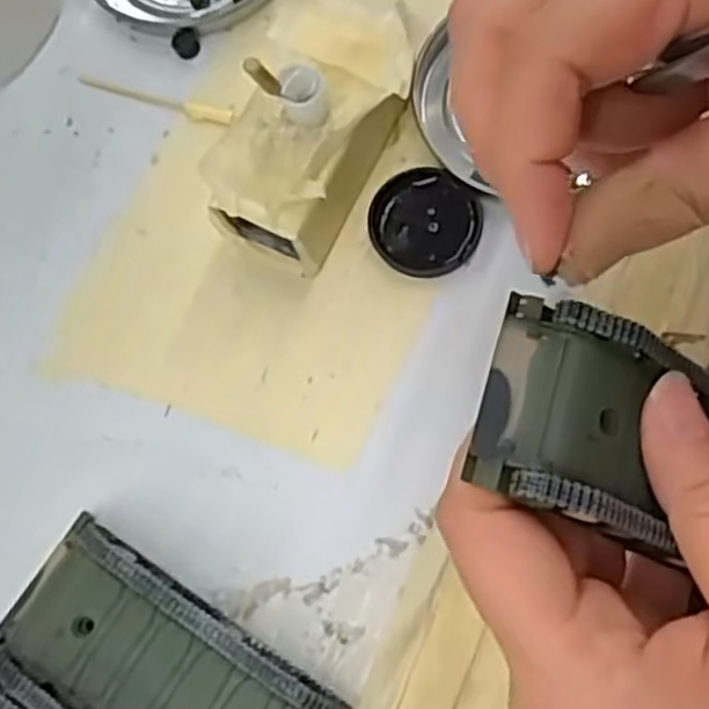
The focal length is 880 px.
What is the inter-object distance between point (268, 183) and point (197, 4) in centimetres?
10.1

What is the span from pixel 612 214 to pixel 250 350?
14.4 cm

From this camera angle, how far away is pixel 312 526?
26.7 centimetres

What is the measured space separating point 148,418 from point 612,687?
6.66 inches

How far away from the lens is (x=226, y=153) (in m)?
0.258

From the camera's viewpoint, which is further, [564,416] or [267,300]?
[267,300]

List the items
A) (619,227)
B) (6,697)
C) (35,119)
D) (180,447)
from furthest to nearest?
1. (35,119)
2. (180,447)
3. (6,697)
4. (619,227)

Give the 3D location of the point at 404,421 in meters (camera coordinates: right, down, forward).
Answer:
(0.016, 0.020, 0.269)

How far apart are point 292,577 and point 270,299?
8.5cm

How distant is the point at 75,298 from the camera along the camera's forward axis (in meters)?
0.300

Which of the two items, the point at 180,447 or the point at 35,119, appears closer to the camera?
the point at 180,447

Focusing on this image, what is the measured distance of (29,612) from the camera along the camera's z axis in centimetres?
26.4

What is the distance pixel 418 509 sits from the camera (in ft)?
0.863

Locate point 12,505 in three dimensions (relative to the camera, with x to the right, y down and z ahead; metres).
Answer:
(-0.103, 0.045, 0.286)

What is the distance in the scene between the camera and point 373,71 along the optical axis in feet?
0.858

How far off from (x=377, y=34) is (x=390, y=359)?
10.1 centimetres

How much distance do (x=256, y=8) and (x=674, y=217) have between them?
0.197 metres

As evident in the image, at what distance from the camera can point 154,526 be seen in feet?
0.901

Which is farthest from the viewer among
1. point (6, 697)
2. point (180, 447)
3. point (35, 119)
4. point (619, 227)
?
point (35, 119)

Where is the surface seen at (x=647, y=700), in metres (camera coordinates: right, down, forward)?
(0.055, 0.064, 0.163)

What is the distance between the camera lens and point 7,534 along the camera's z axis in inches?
11.15

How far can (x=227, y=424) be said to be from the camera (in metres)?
0.279

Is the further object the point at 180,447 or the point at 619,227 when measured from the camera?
the point at 180,447
